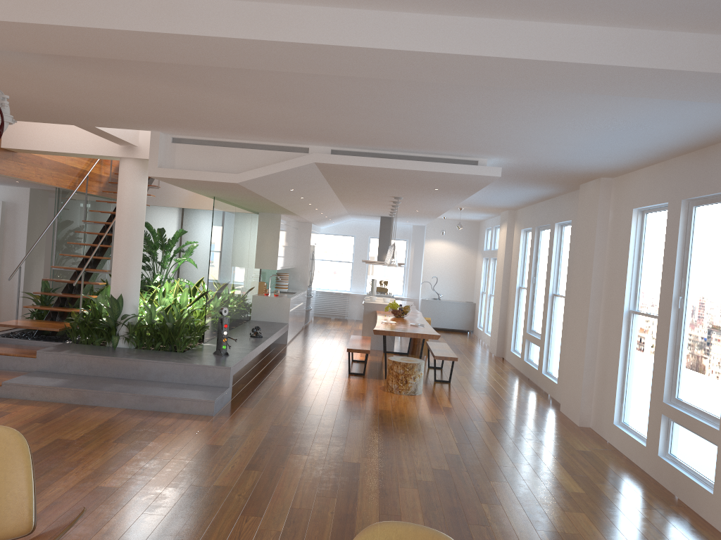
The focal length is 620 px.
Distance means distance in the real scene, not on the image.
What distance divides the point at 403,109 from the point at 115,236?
4.39m

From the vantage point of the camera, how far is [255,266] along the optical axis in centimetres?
1093

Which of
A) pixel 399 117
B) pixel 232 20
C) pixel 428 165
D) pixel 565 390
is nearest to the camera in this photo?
pixel 232 20

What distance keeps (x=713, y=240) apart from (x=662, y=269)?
670 millimetres

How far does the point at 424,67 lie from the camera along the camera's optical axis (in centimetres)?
312

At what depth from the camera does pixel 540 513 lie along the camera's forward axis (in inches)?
168

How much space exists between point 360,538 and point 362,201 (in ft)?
26.5

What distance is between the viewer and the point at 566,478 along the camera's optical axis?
504 centimetres

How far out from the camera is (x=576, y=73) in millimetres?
3015

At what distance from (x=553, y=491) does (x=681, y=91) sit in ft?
9.93

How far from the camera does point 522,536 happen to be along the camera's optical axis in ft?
12.8

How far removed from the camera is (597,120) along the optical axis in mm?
4234

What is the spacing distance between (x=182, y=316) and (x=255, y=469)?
10.1 feet

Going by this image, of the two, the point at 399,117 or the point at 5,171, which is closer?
the point at 399,117

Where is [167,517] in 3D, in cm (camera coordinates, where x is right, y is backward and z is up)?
(-116, -375, -149)

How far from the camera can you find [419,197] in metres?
8.58

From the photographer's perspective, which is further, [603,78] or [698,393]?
[698,393]

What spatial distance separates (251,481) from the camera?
175 inches

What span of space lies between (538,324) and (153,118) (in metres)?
6.43

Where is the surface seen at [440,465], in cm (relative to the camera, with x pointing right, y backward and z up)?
(66, -512, -160)

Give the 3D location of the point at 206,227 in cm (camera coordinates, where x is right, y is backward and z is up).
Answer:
(-286, -1161, 79)

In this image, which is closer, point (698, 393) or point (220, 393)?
point (698, 393)

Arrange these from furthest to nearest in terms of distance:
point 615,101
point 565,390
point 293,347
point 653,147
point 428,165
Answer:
point 293,347, point 565,390, point 428,165, point 653,147, point 615,101
